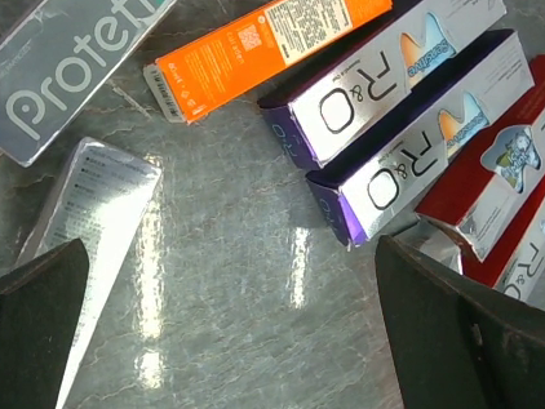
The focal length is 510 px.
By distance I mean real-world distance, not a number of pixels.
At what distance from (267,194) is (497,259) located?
202 millimetres

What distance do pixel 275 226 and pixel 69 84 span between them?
16.9 cm

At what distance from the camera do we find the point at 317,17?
0.297m

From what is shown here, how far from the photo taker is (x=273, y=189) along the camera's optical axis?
0.343 m

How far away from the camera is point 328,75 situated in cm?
30.0

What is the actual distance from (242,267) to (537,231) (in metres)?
0.253

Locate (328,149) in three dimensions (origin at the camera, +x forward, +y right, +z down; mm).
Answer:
(311, 34, -34)

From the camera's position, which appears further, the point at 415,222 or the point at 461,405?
the point at 415,222

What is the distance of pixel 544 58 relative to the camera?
17.21 inches

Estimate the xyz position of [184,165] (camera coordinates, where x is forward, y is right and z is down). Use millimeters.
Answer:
(308, -55, -24)

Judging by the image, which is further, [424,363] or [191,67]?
[191,67]

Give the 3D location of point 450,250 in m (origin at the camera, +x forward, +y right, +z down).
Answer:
(0.387, 0.131, 0.034)

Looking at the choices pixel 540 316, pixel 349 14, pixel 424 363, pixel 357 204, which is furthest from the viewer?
pixel 357 204

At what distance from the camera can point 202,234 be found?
0.322 meters

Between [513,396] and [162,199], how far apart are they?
0.820 ft

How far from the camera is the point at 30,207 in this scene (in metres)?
0.267

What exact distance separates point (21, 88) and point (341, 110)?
180mm

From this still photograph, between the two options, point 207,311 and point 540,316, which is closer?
point 540,316

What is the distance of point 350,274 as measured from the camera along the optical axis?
1.284 feet

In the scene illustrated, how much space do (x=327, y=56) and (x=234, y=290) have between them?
0.169m

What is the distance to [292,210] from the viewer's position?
35.4cm

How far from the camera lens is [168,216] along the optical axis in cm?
30.9

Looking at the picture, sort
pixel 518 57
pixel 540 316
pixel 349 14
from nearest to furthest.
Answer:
pixel 540 316
pixel 349 14
pixel 518 57
